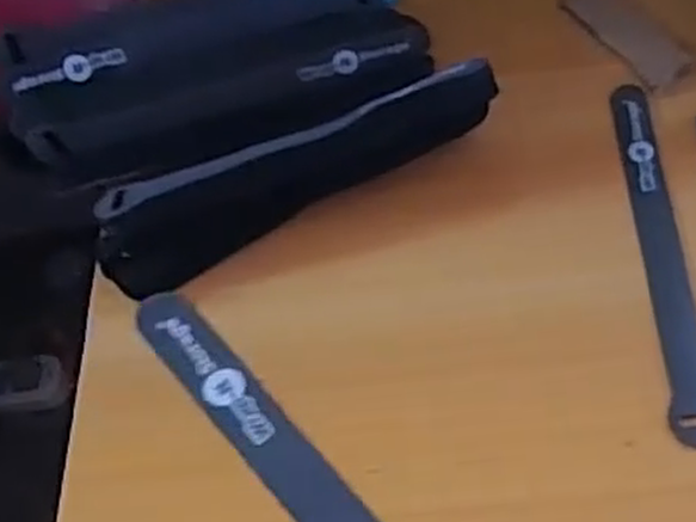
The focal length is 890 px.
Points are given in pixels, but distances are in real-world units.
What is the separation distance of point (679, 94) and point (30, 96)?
1.139 ft

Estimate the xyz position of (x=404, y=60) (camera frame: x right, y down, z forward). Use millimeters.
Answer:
(31, -106, 472)

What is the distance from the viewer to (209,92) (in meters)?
0.50

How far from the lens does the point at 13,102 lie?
503mm

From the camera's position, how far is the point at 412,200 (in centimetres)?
49.2

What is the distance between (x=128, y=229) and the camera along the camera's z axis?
478mm

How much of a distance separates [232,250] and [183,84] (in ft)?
0.31

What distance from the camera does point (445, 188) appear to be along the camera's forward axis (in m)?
0.49

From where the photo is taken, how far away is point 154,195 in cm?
47.3

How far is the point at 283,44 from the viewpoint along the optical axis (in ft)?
1.64

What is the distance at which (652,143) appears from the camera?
1.510 feet

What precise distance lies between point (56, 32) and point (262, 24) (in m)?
0.11

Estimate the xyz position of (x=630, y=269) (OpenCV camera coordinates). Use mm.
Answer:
(141, 4, 427)

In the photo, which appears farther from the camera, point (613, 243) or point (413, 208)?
point (413, 208)

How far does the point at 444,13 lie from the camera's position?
544 mm

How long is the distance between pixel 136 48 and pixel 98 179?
0.08 meters

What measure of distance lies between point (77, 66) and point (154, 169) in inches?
2.84

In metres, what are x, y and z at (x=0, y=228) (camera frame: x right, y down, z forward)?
(-0.413, -0.039, 1.179)

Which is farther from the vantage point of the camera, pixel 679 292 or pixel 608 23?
pixel 608 23

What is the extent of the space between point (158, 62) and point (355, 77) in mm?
110
